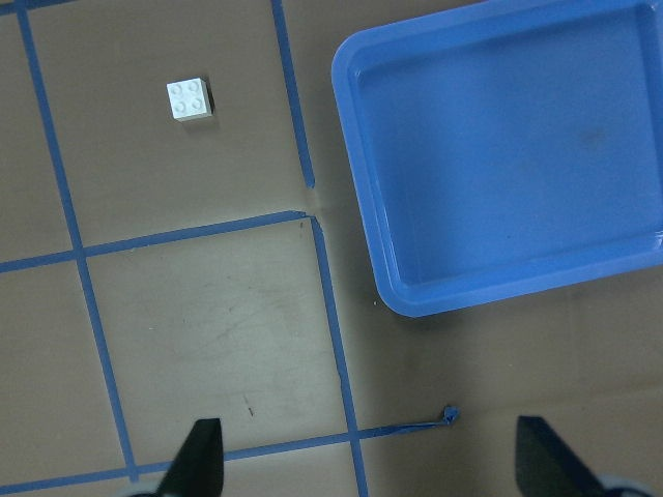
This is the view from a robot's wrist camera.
After exchanging the two side halves of this picture, would the left half contain the part of the blue tray at (500, 119)? Answer: yes
If the robot turned its wrist camera as little as possible so that the blue tray at (500, 119) ended up dead centre, would it turn right or left? Answer: right
